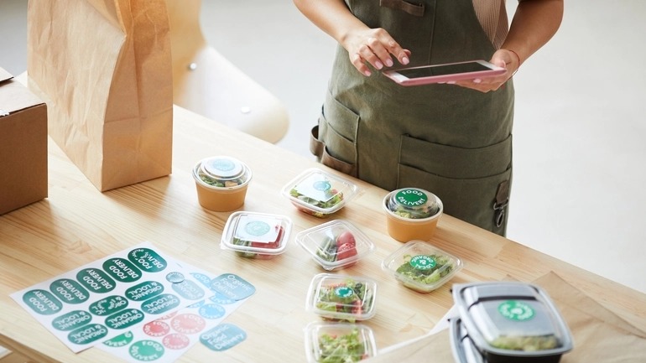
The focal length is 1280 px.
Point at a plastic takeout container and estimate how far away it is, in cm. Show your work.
Position in the image: (421, 266)
Opposite edges: (382, 262), (460, 269)
Span in pixels = √((460 - 382)² + (269 - 262)²) = 78 px
Physical span ≈ 13.6 cm
Depth = focal length × physical span / span in pixels = 1280 × 13.6 / 78 = 223.2 cm
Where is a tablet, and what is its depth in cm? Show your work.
Position in the image: (444, 73)
Opposite edges: (383, 75), (506, 70)
Span in pixels = √((506 - 383)² + (75 - 70)²) = 123 px
Physical span ≈ 20.9 cm
Depth = focal length × physical span / span in pixels = 1280 × 20.9 / 123 = 217.5 cm
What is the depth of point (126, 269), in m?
2.206
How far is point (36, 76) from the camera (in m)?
2.593
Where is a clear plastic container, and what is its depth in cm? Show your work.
Position in the image: (336, 244)
Opposite edges: (295, 239), (374, 248)
Span in pixels = √((374 - 295)² + (248 - 239)²) = 80 px
Physical span ≈ 14.1 cm
Depth = focal length × physical span / span in pixels = 1280 × 14.1 / 80 = 225.6 cm
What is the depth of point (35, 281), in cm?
216.2
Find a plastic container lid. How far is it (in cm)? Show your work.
Position in the image: (512, 319)
Opposite edges: (453, 298), (571, 342)
Span in pixels = √((571 - 453)² + (342 - 298)²) = 126 px
Physical span ≈ 17.9 cm
Depth = focal length × physical span / span in pixels = 1280 × 17.9 / 126 = 181.8 cm
